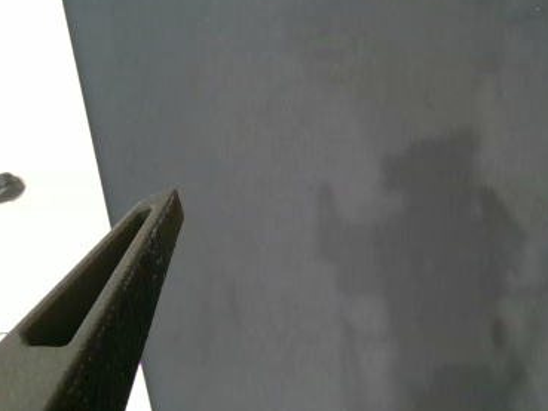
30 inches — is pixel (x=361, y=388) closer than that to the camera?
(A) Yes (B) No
A
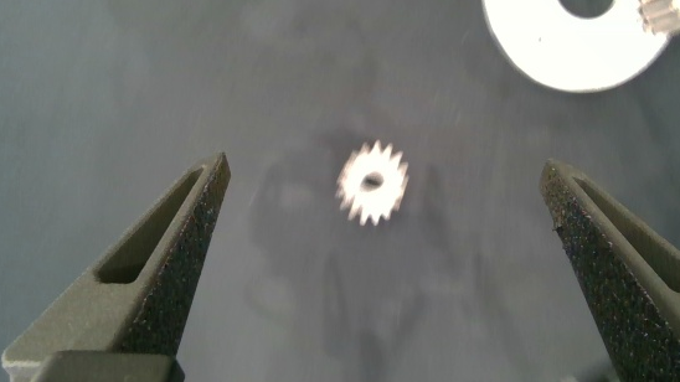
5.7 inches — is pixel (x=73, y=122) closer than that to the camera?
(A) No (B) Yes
A
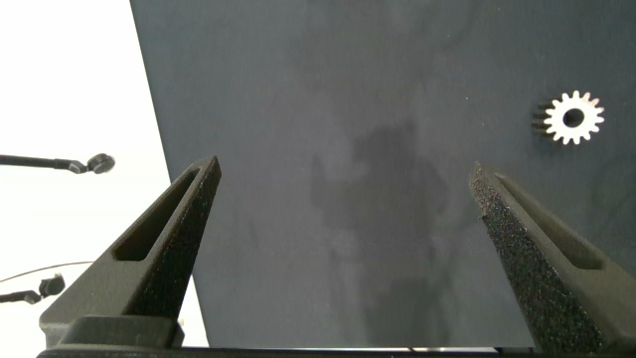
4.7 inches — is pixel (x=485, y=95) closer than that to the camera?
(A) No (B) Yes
A
